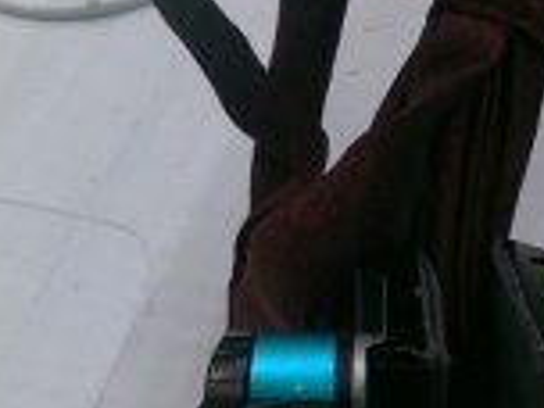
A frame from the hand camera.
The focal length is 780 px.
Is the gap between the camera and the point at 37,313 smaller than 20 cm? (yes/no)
no
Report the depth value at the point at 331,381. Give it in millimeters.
Close to 76 mm.
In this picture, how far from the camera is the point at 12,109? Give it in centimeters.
Looks like 34.2 cm.
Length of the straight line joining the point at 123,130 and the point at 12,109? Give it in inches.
Just about 2.0 in.
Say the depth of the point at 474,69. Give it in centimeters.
That's 9.0 cm.
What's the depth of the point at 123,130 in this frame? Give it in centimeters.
Maybe 32.6 cm.
